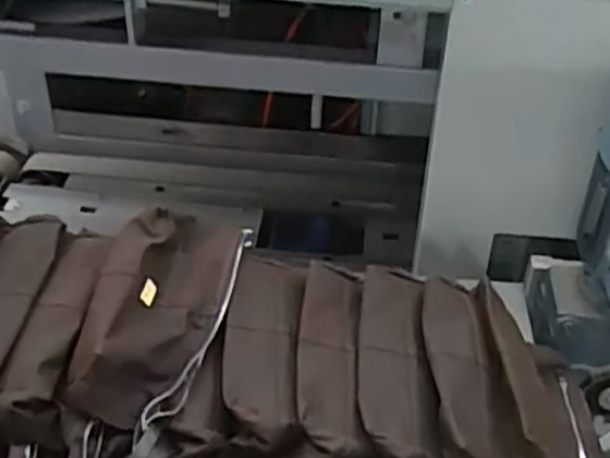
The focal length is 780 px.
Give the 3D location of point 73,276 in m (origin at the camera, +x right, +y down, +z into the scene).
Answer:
(-0.224, 0.046, 0.775)

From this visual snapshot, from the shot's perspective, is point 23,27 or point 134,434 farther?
point 23,27

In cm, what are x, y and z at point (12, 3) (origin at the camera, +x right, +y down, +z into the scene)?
(-39.1, -30.1, 106.4)

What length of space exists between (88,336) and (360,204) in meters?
0.968

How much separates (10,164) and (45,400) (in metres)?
1.017

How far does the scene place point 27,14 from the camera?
106.6 cm

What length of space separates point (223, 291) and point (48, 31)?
490 millimetres

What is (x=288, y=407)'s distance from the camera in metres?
0.708

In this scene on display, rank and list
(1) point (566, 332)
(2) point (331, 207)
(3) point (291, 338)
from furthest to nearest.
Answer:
(2) point (331, 207)
(1) point (566, 332)
(3) point (291, 338)

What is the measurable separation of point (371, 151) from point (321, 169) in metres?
0.110

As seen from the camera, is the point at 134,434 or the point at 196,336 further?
the point at 196,336

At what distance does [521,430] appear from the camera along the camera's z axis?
70.3 cm

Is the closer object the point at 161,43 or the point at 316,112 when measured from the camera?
the point at 161,43

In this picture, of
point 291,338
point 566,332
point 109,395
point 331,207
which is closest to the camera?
point 109,395

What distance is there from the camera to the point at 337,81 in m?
1.027

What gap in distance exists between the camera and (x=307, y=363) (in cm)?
72.3

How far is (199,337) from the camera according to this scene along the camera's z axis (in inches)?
29.68

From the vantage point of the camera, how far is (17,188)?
151.0cm

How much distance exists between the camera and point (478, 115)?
1006 mm

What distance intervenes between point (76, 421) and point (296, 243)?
84.8 centimetres

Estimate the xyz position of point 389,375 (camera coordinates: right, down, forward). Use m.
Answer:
(0.080, 0.139, 0.737)

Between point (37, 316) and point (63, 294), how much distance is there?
0.040m

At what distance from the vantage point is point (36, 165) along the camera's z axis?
1628mm
